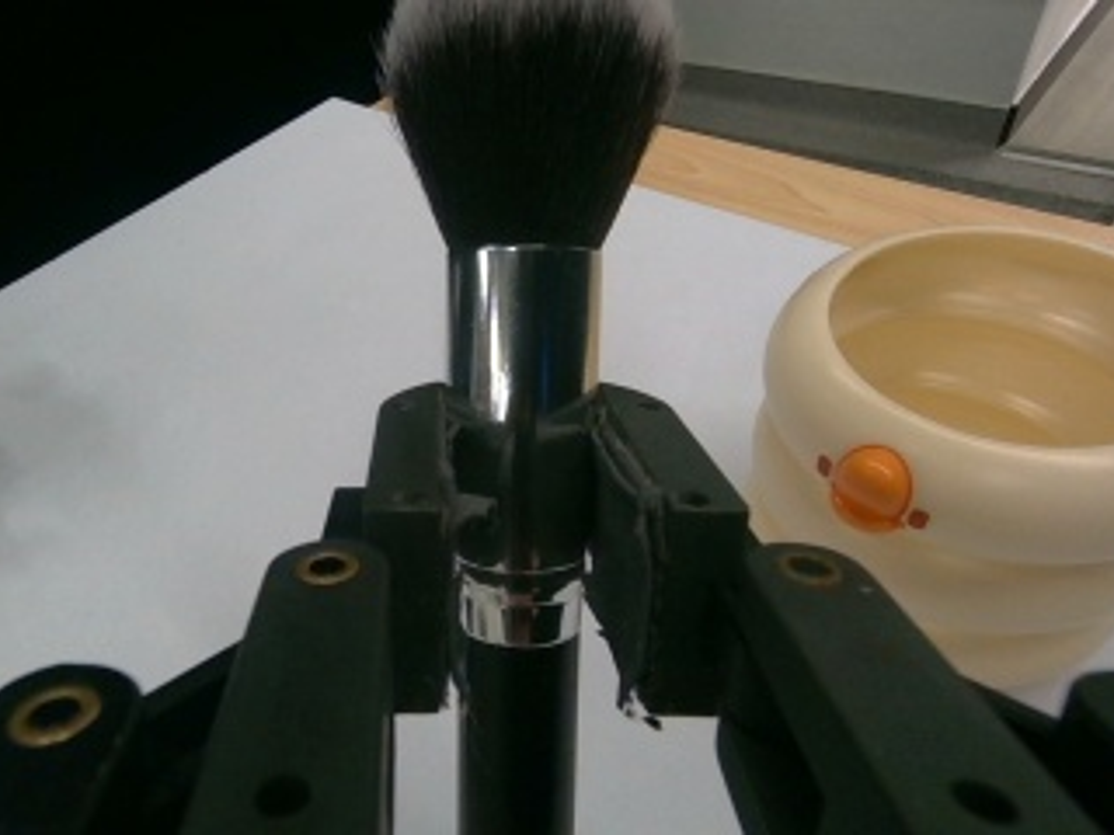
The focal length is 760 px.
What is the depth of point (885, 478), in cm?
16.7
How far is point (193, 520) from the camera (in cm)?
32.2
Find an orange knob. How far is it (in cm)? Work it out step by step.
Position in the image: (872, 485)
Edge pixels: (870, 447), (870, 527)
Size in pixels = 527 - 447 = 80 px
Real size: about 1.9 cm
Distance = focal length * real size / size in pixels = 760 * 1.9 / 80 = 18.1 cm
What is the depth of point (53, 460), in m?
0.365
